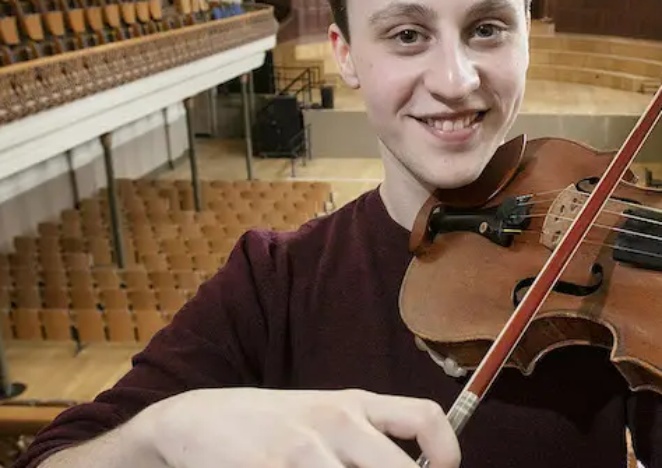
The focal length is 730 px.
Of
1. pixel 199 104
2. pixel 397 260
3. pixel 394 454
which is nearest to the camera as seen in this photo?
pixel 394 454

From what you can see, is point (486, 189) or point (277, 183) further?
point (277, 183)

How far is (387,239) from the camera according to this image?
45.3 inches

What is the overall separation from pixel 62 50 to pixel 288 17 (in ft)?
26.4

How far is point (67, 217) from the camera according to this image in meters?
10.4

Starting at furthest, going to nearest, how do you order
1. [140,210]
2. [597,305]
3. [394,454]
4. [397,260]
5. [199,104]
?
[199,104] → [140,210] → [397,260] → [597,305] → [394,454]

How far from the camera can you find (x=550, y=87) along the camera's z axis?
14.9 m

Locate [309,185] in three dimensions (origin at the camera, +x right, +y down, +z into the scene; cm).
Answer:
(-23, -70, 1081)

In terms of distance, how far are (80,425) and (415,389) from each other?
0.41 m

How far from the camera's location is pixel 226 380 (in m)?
1.11

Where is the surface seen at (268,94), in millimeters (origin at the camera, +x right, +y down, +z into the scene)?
(-1129, -2819, 15357)

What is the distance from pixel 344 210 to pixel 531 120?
11.3 m

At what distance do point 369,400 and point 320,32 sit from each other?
662 inches

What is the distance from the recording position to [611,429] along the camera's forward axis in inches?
37.3

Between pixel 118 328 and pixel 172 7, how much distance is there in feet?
22.2

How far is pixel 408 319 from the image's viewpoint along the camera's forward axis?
3.23ft

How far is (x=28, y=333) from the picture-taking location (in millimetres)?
7756

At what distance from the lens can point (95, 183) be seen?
12026 mm

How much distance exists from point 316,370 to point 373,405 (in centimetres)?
45

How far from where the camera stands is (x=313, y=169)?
13.8m

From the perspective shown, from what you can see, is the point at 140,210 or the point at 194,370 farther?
the point at 140,210

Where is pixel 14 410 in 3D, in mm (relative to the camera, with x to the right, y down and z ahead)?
(-931, 538, 2562)

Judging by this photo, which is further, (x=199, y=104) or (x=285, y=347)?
(x=199, y=104)
